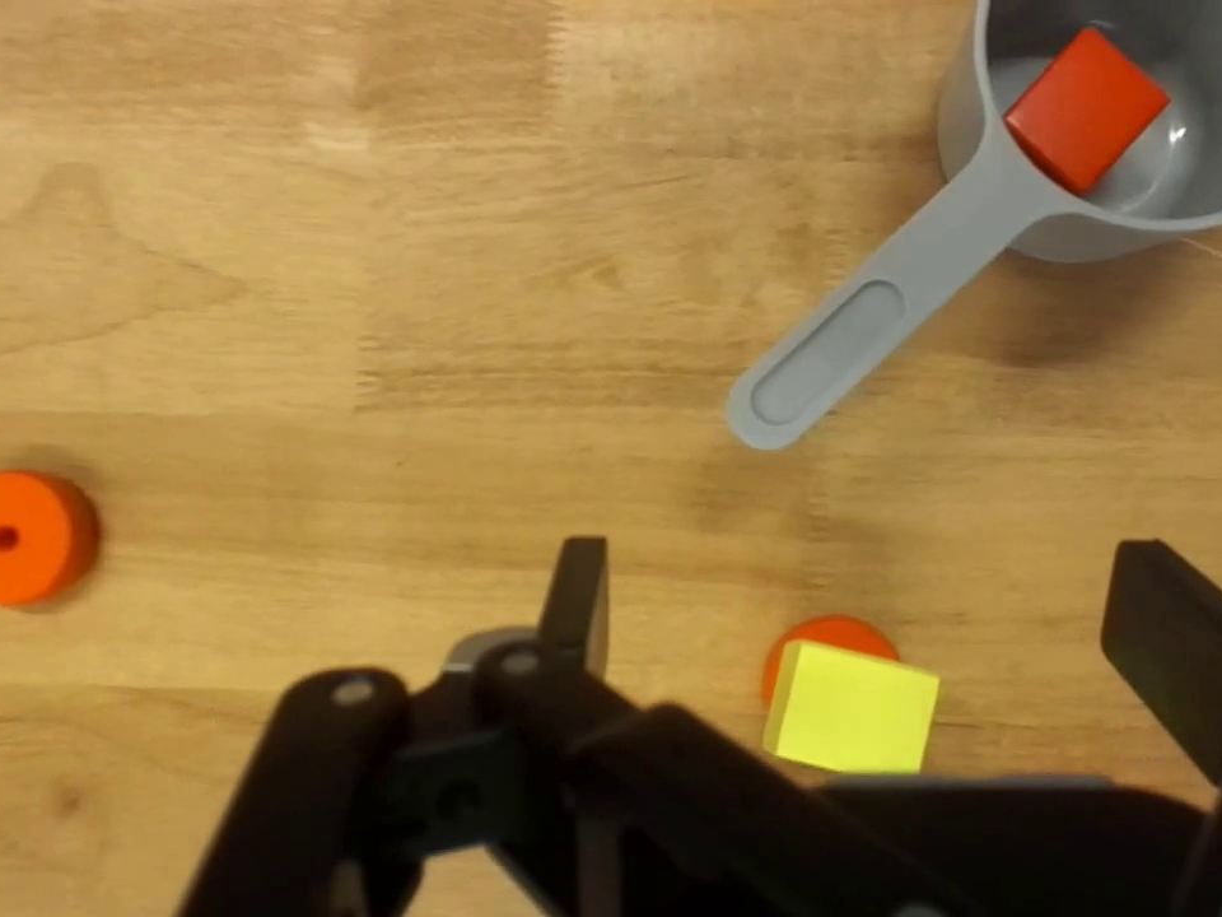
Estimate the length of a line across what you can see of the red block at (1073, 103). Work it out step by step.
True size ~ 2.7 cm
Edge pixels: (1041, 74), (1125, 150)
Size in the image = sqrt((1125 - 1041)**2 + (150 - 74)**2) = 113 px
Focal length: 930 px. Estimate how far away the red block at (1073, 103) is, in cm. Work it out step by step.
Distance from the camera = focal length * true size / size in the image = 930 * 2.7 / 113 = 22.2 cm
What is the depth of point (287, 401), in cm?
26.3
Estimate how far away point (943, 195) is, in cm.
20.4
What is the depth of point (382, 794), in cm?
9.7
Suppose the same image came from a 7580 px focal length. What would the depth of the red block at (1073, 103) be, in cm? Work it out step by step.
Distance from the camera = focal length * true size / size in the image = 7580 * 2.7 / 113 = 181.1 cm
